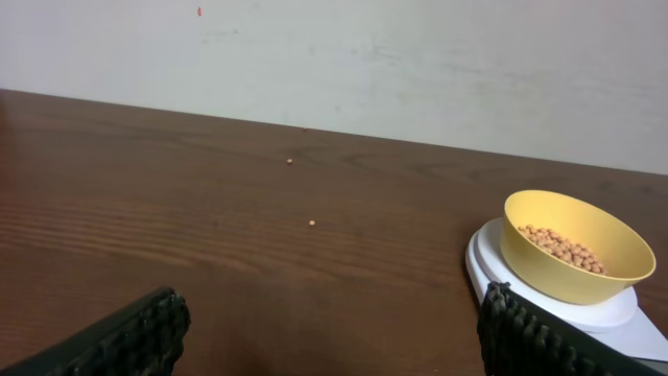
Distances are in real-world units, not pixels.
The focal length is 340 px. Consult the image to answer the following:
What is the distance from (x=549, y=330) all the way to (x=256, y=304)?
0.252 m

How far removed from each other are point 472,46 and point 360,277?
1.405 feet

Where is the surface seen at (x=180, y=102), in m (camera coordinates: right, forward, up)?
(-0.274, 0.590, 0.150)

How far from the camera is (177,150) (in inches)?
19.01

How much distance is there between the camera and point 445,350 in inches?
10.73

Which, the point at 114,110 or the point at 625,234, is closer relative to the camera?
the point at 625,234

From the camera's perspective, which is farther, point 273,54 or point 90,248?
point 273,54

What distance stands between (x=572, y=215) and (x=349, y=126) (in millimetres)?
375

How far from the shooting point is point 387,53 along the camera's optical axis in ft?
1.800

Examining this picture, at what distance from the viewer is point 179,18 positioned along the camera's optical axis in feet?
1.711

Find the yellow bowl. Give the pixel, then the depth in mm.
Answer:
[552,274], 268 mm

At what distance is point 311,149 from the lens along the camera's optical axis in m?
0.541

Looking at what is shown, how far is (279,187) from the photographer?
0.440m

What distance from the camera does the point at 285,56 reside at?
21.67 inches

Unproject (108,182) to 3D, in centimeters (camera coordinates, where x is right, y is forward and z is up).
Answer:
(-27.0, 39.8, 0.8)

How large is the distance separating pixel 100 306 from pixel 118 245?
0.231 feet

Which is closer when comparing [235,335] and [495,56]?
[235,335]

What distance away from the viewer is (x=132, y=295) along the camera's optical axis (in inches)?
10.81
